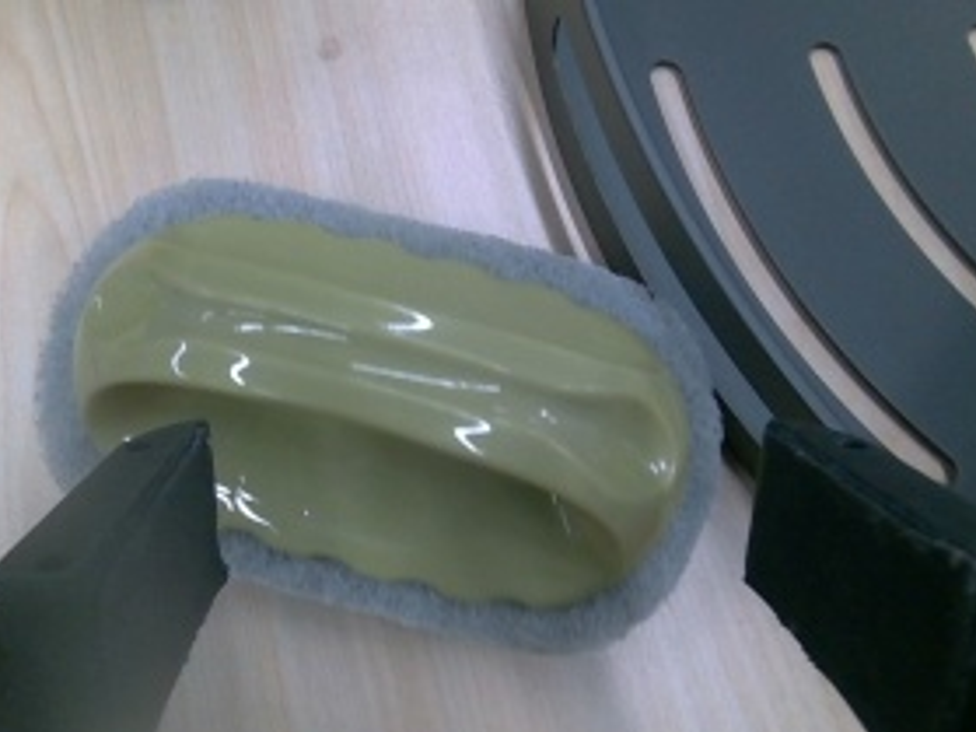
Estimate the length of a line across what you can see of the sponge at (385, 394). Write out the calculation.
Physical size ≈ 7.2 cm
Edges: (330, 599), (430, 227)
Size in pixels = √((430 − 330)² + (599 − 227)²) = 385 px
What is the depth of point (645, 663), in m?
0.165
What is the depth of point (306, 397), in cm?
12.6
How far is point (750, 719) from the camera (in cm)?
16.3
